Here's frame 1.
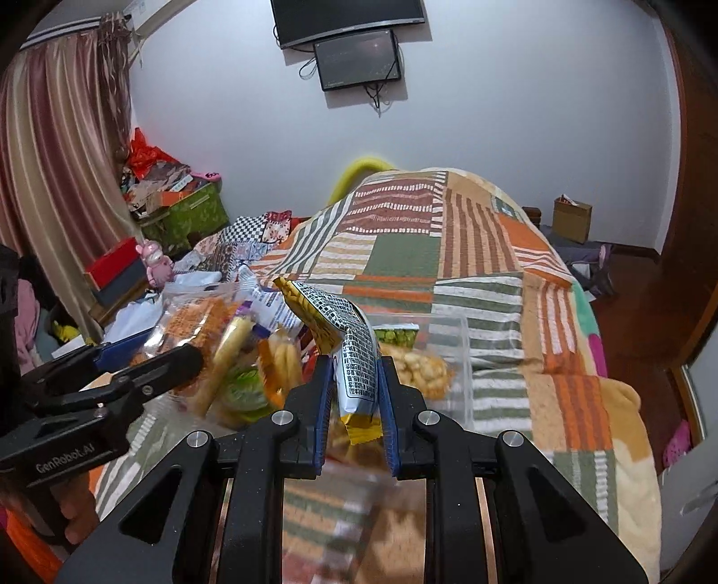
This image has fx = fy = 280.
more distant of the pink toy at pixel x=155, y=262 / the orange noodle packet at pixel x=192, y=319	pink toy
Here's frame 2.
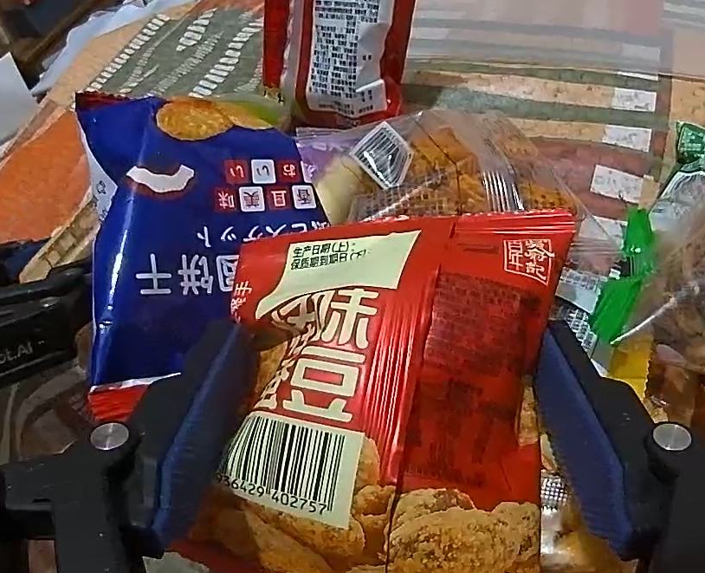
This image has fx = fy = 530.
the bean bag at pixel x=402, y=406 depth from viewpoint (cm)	9.4
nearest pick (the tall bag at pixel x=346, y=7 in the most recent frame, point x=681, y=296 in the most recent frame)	point x=681, y=296 in the most recent frame
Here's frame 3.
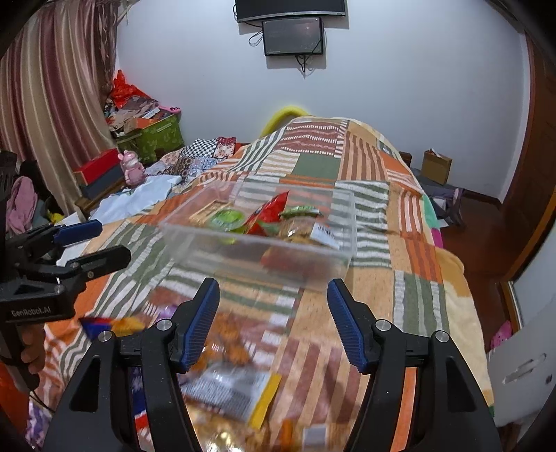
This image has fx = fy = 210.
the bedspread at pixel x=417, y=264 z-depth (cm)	27.4
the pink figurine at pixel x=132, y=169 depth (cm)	94.3
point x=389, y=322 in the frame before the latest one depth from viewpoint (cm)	10.2
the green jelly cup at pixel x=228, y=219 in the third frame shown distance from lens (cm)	29.9
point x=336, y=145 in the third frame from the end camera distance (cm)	133.7
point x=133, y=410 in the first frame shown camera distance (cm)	7.9
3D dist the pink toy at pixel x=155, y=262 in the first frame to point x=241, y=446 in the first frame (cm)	112.3
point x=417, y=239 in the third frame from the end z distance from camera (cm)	44.2
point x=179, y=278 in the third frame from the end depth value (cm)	89.9
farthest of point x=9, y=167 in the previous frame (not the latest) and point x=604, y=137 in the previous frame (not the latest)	point x=9, y=167 in the previous frame (not the latest)
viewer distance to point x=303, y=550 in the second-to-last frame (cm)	9.1
